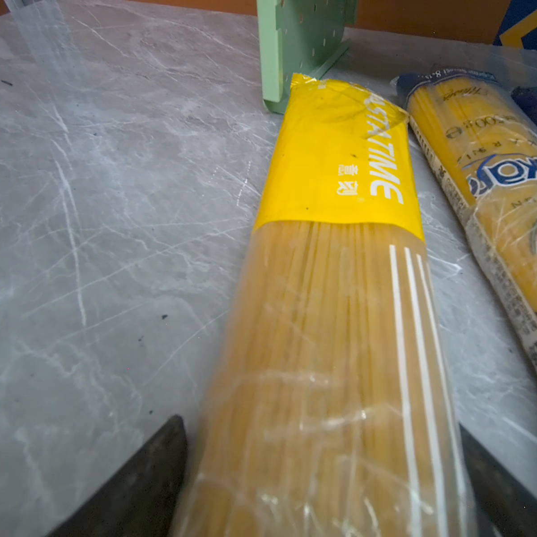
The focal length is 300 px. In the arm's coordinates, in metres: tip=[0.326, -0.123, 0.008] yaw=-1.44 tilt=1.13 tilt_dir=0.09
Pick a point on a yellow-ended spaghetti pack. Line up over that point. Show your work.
Yellow-ended spaghetti pack: pixel (328, 450)
Where the gripper would land: (310, 437)
Gap right in the picture ~ 0.002 m
Gap up in the picture ~ -0.007 m
Picture right, in the arm's axes = (cos(yaw), sin(yaw)) = (cos(-1.44), sin(-1.44)) = (0.130, -0.991)
Picture up, in the arm's axes = (-sin(yaw), cos(yaw)) = (0.991, 0.130)
Move = gap right * picture right + gap up * picture up = 0.002 * (0.130, -0.991) + (-0.007) * (0.991, 0.130) = (-0.007, -0.003) m
Target = tip + move = (0.326, -0.123) + (-0.007, -0.003) = (0.319, -0.126) m
Distance to move = sqrt((-0.007)**2 + (-0.003)**2) = 0.008 m
Lined up to begin with (within 0.02 m)? 0.008 < 0.02, so yes
